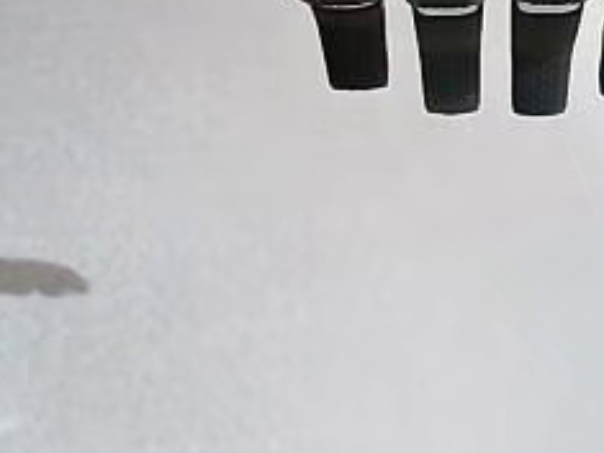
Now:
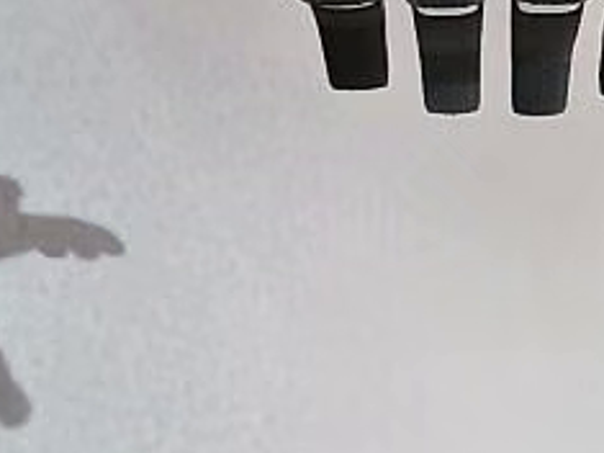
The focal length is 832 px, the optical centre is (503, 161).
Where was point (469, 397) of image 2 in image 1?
[361, 221]
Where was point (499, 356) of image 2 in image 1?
[382, 177]
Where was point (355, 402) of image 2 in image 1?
[244, 252]
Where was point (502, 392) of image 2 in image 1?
[394, 209]
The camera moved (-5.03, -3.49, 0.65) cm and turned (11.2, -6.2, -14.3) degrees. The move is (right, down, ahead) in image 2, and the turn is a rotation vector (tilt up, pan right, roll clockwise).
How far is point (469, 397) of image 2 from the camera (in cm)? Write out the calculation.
In image 1: (361, 221)
Lens distortion: small
Without the rotation = (361, 221) rotated by (-11.2, 6.2, 14.3) degrees = (418, 358)
Parallax in x = 418 − 469 = -51 px
Pixels from centre = 418 − 503 = -85 px
Depth = (focal length × move right − pixels from centre × move ahead) ÷ parallax = (832 × (-5.03) − (-85) × 0.65) ÷ (-51) = (-4184.96 − (-55.25)) ÷ (-51) = -4129.71 ÷ (-51) = 81.0 cm
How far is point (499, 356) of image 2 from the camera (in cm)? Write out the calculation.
In image 1: (382, 177)
Lens distortion: small
Without the rotation = (382, 177) rotated by (-11.2, 6.2, 14.3) degrees = (450, 320)
Parallax in x = 450 − 499 = -49 px
Pixels from centre = 450 − 503 = -53 px
Depth = (focal length × move right − pixels from centre × move ahead) ÷ parallax = (832 × (-5.03) − (-53) × 0.65) ÷ (-49) = (-4184.96 − (-34.45)) ÷ (-49) = -4150.51 ÷ (-49) = 84.7 cm
